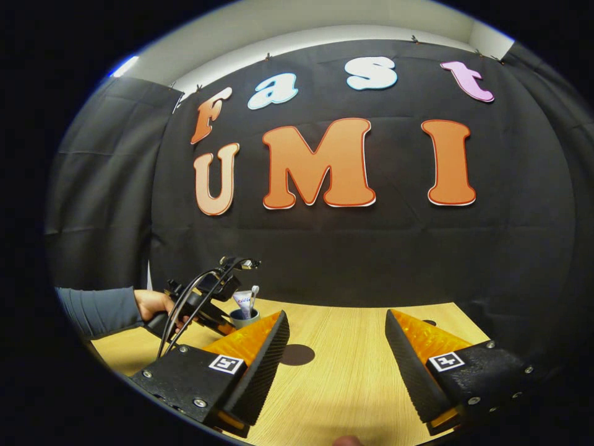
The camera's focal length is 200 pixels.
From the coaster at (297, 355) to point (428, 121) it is 78.0 cm.
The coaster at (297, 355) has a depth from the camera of 35.2 cm.
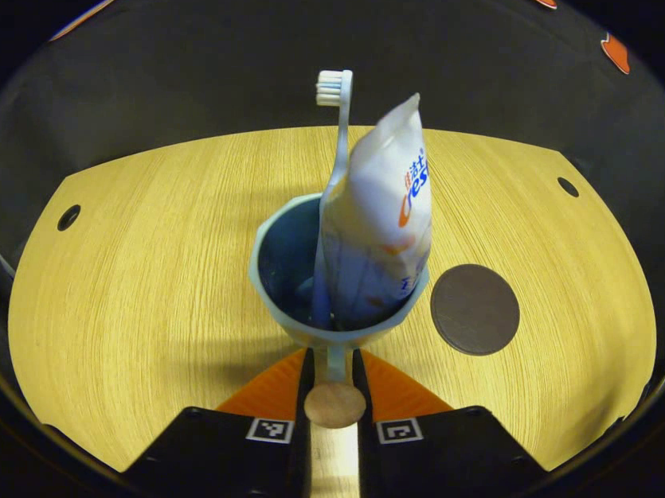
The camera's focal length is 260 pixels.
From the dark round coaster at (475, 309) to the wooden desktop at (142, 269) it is 33.4 cm.
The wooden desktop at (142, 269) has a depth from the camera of 21.4 cm.
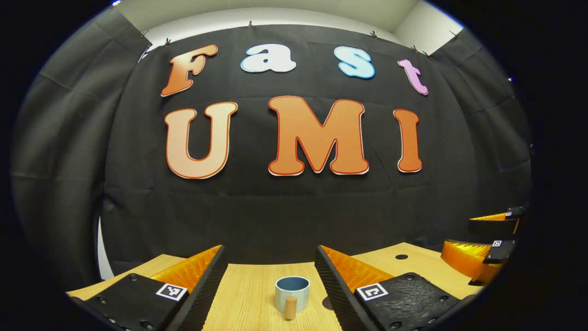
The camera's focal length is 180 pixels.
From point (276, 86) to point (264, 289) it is 78.3 cm.
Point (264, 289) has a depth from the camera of 38.5 cm.
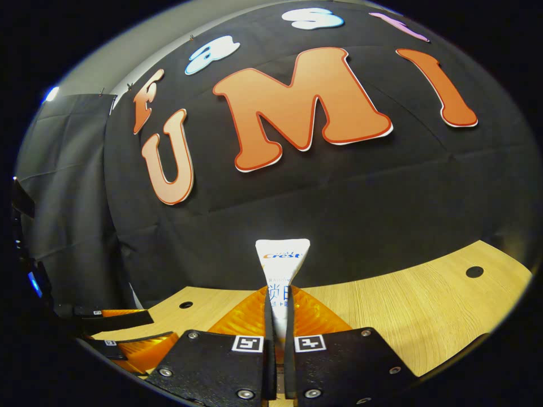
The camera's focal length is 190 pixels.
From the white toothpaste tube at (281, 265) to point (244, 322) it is 7.1 cm.
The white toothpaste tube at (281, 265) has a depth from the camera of 14.6 cm.
